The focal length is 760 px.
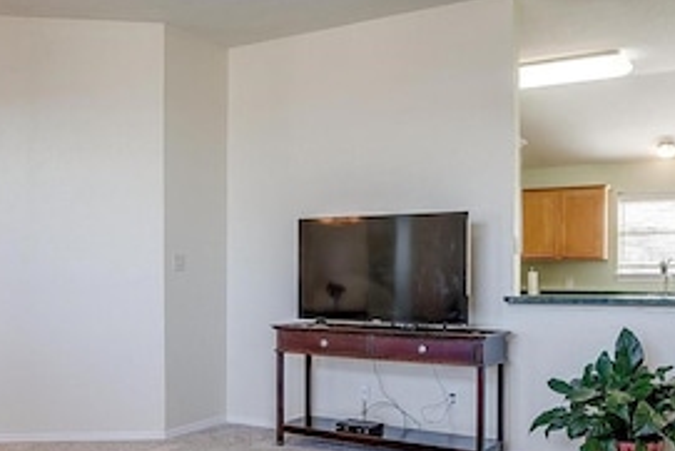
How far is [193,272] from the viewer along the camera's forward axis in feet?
17.9

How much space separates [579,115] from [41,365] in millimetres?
5376

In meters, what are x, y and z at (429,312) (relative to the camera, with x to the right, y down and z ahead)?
(0.53, 0.54, 4.81)

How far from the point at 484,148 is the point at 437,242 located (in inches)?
27.6

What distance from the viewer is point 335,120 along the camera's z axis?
557cm

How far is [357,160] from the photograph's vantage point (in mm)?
5462

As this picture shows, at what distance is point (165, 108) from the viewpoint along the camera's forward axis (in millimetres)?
5271

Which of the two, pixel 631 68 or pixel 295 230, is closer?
pixel 295 230

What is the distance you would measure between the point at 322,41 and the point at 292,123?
2.01ft

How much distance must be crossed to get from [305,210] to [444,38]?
1.48 m

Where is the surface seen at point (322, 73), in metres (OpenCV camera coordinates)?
(-0.14, -1.08, 5.63)

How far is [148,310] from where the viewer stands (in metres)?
5.12

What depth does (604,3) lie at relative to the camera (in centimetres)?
528

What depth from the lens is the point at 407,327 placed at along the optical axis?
4.86m

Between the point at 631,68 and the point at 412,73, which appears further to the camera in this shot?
the point at 631,68

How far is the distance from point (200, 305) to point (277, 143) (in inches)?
52.6

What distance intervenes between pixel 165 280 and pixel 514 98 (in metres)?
2.52

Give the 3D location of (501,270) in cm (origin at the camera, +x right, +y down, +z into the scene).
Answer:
(98, 29, 499)

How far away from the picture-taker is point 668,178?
8.45 meters

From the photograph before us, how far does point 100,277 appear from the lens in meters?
5.07
